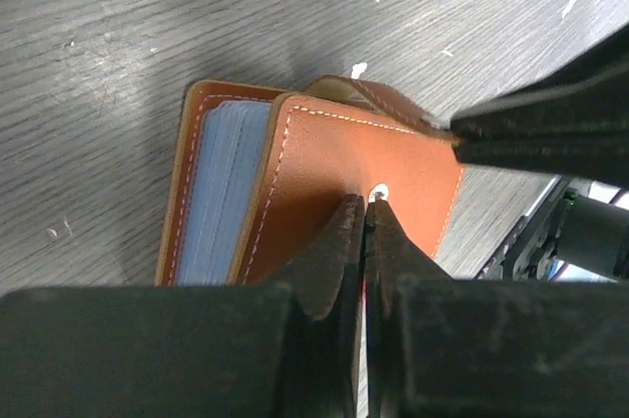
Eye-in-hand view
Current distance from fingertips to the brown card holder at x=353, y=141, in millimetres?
24 millimetres
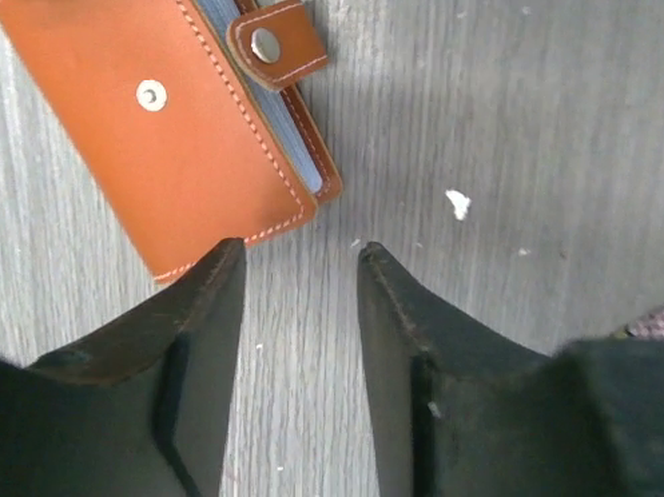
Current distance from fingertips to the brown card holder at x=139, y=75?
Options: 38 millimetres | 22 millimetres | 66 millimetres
66 millimetres
